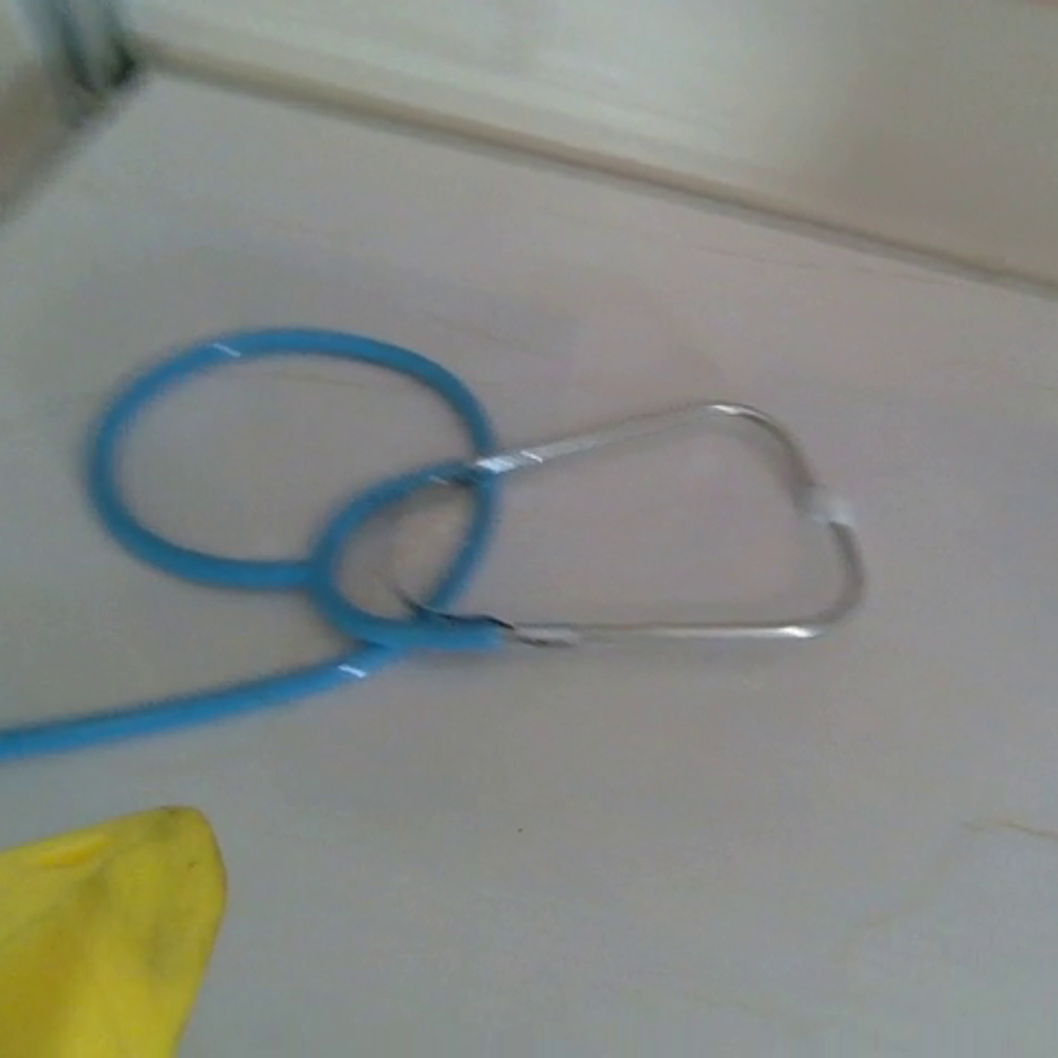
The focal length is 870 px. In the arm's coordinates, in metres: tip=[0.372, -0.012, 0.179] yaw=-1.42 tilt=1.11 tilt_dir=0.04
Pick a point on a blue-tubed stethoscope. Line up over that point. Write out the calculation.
Blue-tubed stethoscope: pixel (483, 530)
Spot straight below the gripper: (519, 1039)
Error right in the image ≈ -0.025 m
Error up in the image ≈ 0.155 m
Image right, in the arm's axes = (cos(yaw), sin(yaw)) = (cos(-1.42), sin(-1.42)) = (0.150, -0.989)
Image up, in the arm's axes = (-sin(yaw), cos(yaw)) = (0.989, 0.150)
Move = error right × image right + error up × image up = -0.025 × (0.150, -0.989) + 0.155 × (0.989, 0.150) = (0.150, 0.048) m
Goal = tip + move = (0.372, -0.012) + (0.150, 0.048) = (0.522, 0.036) m
Length of the move = √(0.150² + 0.048²) = 0.157 m
Lined up before moving (within 0.02 m)? 0.157 ≥ 0.02, so no
